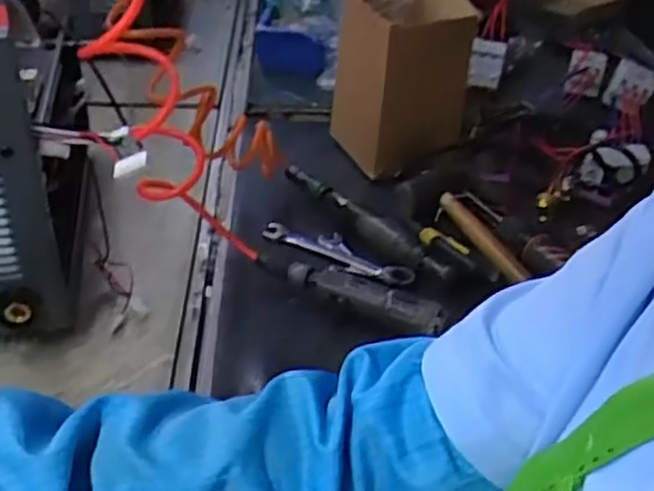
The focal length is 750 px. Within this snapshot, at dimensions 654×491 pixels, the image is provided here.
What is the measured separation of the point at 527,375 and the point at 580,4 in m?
1.408

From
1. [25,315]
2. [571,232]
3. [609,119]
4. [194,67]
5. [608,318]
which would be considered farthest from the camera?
[194,67]

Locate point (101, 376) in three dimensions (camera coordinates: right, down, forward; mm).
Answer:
(-215, 125, 713)

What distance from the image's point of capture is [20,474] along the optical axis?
11.85 inches

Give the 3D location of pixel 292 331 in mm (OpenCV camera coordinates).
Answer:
(-35, 86, 745)

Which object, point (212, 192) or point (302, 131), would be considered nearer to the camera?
point (212, 192)

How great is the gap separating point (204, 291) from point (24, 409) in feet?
1.626

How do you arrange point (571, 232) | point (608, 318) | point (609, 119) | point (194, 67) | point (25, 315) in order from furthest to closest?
point (194, 67) > point (609, 119) > point (571, 232) > point (25, 315) > point (608, 318)

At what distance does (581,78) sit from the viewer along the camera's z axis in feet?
3.708

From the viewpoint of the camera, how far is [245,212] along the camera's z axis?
94.9 centimetres

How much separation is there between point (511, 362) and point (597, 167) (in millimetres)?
733

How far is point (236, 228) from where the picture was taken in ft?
3.060

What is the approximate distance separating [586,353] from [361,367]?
11.3 cm

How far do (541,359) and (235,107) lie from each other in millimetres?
948

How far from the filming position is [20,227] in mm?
656

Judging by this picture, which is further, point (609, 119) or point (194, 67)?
point (194, 67)

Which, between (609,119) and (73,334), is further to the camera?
(609,119)

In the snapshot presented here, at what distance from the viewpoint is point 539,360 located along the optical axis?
0.303 meters

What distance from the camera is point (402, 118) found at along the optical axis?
0.999m

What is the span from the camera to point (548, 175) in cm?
95.0

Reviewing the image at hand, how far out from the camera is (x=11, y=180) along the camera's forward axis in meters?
0.628

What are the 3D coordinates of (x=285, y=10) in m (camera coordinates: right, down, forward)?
(-0.068, -0.383, 1.229)

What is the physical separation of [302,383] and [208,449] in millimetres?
60
